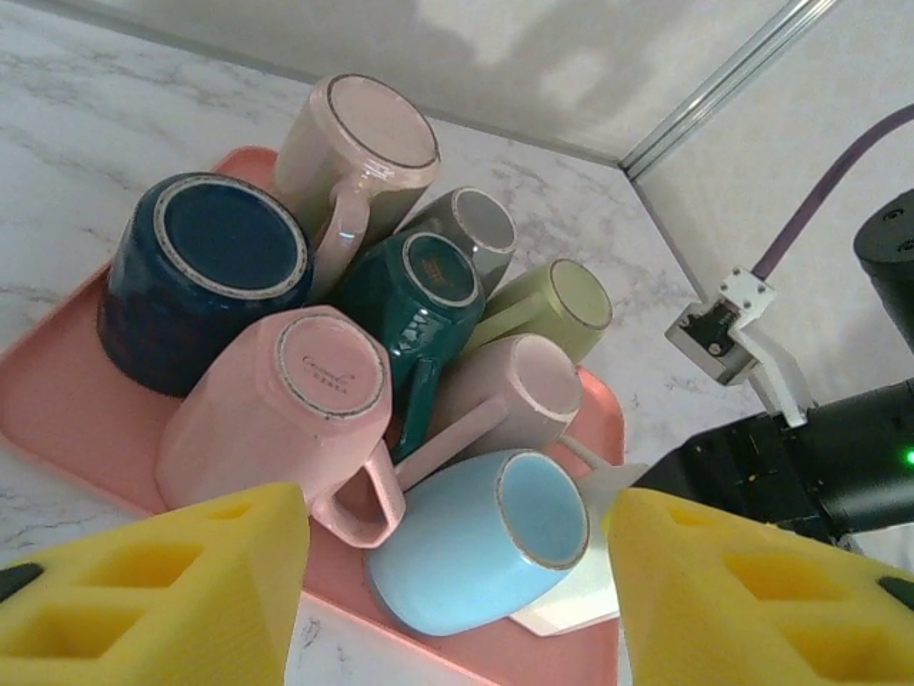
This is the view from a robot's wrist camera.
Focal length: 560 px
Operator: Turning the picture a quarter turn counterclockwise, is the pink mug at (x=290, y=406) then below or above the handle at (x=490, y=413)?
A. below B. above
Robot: A
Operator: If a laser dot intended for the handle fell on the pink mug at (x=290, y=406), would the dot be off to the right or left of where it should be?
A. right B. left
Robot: B
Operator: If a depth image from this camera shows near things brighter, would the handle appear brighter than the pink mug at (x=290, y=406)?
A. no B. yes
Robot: A
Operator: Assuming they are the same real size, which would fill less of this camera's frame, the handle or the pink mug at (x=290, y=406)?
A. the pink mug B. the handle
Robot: B
